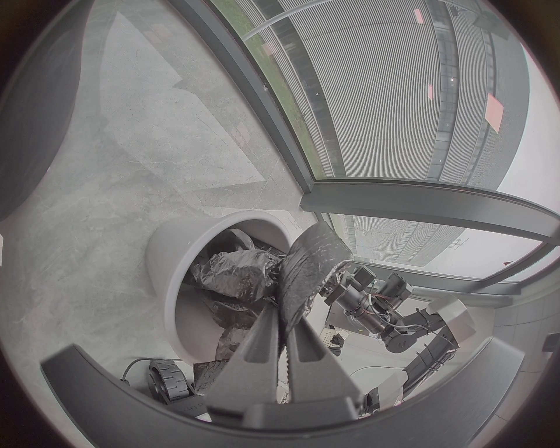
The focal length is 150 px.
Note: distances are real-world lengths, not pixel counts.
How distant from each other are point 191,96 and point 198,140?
0.119 m

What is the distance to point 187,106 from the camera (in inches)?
10.47

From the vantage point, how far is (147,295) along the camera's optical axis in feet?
0.812

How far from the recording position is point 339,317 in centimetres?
173.2

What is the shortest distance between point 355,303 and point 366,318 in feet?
0.169

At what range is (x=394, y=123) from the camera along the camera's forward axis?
0.363 metres

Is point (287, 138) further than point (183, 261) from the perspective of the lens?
Yes

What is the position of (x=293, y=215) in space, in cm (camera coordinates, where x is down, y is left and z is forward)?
(-4.8, -6.6, 73.7)

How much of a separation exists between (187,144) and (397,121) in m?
0.618

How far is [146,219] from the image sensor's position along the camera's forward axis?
246 millimetres

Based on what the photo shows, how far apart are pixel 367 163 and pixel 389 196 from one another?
17.0 centimetres

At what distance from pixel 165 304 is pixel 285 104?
63.0 centimetres

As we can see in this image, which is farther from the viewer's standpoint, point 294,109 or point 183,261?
point 294,109

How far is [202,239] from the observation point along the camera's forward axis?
4.83 inches

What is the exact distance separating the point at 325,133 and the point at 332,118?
0.236 feet

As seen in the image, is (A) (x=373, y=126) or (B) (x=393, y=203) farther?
(B) (x=393, y=203)

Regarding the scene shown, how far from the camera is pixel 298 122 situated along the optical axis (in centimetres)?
51.3

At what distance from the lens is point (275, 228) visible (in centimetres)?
21.5

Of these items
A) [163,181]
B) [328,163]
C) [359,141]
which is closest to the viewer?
[163,181]

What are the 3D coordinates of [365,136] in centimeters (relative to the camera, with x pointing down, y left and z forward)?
(-32.3, -30.9, 46.1)

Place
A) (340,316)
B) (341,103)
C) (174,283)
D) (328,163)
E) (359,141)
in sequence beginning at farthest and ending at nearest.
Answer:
(340,316) → (328,163) → (359,141) → (341,103) → (174,283)

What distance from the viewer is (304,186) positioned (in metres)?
0.733

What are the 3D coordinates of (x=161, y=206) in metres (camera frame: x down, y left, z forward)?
(-0.038, 0.252, 0.270)
